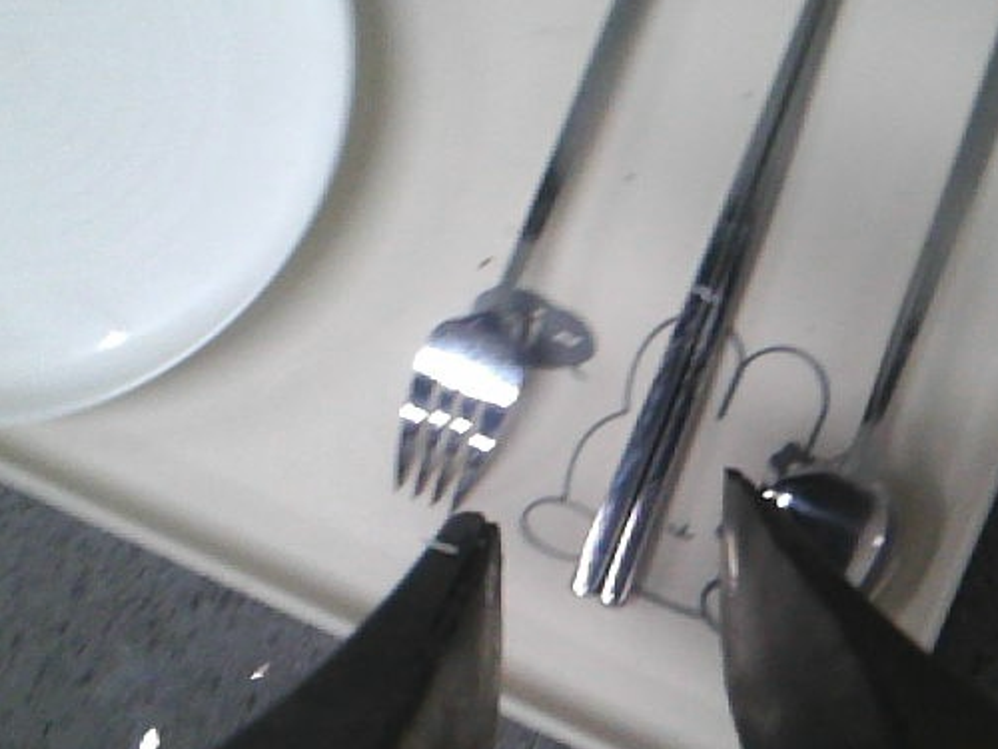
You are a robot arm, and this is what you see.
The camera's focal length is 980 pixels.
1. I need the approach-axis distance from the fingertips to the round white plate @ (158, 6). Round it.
The axial distance from the jaws to the round white plate @ (158, 6) is 0.16 meters.
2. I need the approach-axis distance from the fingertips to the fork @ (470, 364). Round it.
The axial distance from the jaws to the fork @ (470, 364) is 0.12 meters.
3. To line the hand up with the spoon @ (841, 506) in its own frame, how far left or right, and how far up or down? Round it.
Aligning the claw with the spoon @ (841, 506) in the gripper's own frame takes 0.05 meters to the right and 0.05 meters down.
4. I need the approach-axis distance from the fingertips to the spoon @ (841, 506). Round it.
The axial distance from the jaws to the spoon @ (841, 506) is 0.10 meters.
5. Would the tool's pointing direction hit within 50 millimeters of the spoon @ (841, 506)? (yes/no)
no
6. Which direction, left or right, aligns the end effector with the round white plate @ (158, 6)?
Measured against the claw, the round white plate @ (158, 6) lies left.
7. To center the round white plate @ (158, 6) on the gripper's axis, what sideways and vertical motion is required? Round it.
The in-plane displacement from the gripper axis to the round white plate @ (158, 6) amounts to 0.11 meters to the left and 0.06 meters up.
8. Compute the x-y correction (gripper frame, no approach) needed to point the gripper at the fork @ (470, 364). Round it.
The alignment correction needed for the fork @ (470, 364) in the gripper frame is 0.04 meters to the left and 0.03 meters down.
